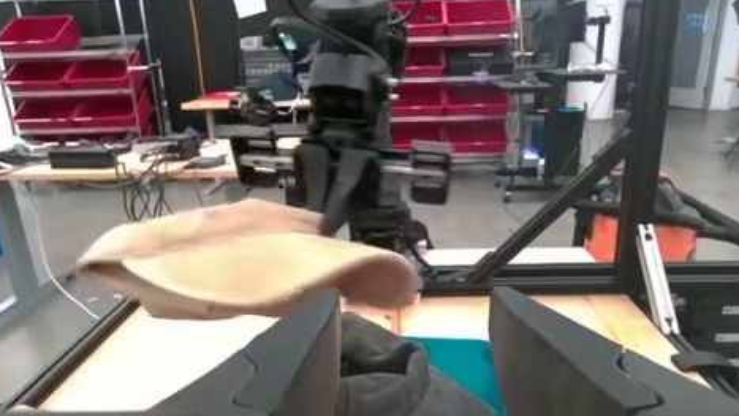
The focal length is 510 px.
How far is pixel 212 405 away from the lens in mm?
58

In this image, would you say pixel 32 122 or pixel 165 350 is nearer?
pixel 165 350

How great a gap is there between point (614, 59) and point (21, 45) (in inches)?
218.03

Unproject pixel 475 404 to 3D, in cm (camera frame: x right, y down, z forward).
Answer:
(9.2, 17.0, 43.7)

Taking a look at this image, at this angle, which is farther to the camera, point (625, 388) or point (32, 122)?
point (32, 122)

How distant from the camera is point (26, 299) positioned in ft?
9.73

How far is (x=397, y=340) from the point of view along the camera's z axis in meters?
0.46

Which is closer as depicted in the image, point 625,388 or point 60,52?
point 625,388

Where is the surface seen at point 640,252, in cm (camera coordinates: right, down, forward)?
(38.9, 6.4, 73.0)

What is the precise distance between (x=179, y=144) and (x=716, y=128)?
4870mm

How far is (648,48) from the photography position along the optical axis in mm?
672

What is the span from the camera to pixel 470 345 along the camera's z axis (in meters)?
0.53

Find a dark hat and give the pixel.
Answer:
(407, 400)

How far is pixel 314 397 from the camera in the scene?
2.96 inches

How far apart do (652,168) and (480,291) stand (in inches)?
11.71

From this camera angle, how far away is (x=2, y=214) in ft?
9.38

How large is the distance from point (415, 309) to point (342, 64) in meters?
0.44

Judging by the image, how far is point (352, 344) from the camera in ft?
1.54
